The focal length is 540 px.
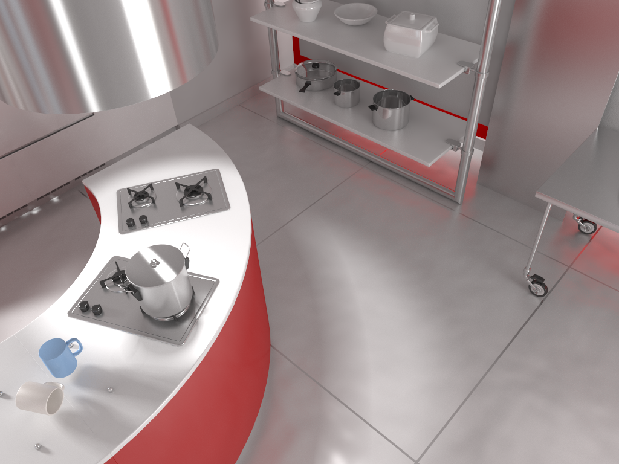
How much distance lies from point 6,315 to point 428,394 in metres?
2.33

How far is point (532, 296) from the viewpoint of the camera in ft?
9.59

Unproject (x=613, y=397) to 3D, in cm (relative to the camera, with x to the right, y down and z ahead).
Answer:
(140, 77, 247)

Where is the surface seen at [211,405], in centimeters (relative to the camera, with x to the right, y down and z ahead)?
(-34, 61, 188)

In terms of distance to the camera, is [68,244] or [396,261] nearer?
[396,261]

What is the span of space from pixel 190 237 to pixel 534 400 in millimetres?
1735

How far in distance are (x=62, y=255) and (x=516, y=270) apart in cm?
273

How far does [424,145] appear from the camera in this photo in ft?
10.8

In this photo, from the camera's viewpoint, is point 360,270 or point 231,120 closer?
point 360,270

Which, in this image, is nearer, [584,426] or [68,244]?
[584,426]

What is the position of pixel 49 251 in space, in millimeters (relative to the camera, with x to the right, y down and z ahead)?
(-1632, 119, 3363)

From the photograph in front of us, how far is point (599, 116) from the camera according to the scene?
2.82 m

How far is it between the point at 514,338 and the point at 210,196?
1.69 meters

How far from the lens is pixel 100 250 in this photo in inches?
81.9

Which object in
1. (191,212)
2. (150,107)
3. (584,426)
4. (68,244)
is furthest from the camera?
(150,107)

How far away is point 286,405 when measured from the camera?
8.28 feet

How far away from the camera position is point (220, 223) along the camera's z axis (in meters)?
2.16

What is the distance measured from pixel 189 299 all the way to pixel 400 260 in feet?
5.40

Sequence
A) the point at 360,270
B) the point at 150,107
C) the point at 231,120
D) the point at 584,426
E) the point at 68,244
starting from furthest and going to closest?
1. the point at 231,120
2. the point at 150,107
3. the point at 68,244
4. the point at 360,270
5. the point at 584,426

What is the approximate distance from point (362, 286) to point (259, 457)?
1.10m

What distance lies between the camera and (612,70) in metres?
2.66

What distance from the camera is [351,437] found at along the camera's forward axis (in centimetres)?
240

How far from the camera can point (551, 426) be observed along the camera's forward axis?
2.39m
